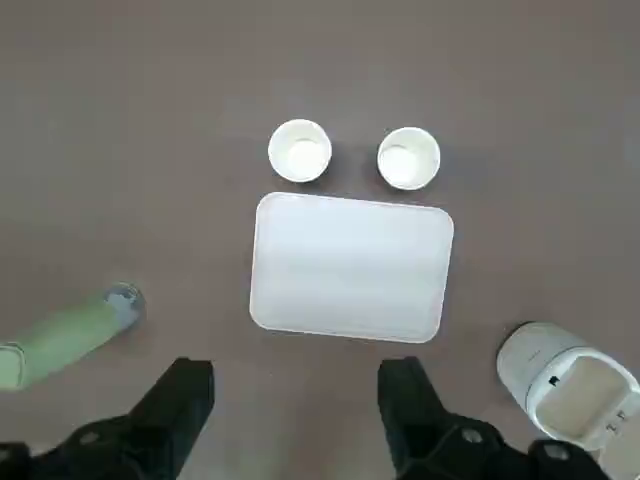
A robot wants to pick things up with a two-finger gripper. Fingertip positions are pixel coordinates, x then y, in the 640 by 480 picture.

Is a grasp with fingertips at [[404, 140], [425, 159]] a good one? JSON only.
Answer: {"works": false, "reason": "too_narrow"}

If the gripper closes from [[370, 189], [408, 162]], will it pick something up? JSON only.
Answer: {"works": false, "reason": "misses"}

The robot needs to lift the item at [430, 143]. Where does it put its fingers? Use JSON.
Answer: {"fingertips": [[397, 124], [433, 180]]}

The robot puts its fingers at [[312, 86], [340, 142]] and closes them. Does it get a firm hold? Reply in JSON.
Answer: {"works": false, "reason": "slips"}

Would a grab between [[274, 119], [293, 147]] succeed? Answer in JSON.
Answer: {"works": true}

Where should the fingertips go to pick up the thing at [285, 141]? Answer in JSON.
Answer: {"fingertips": [[268, 163], [322, 125]]}

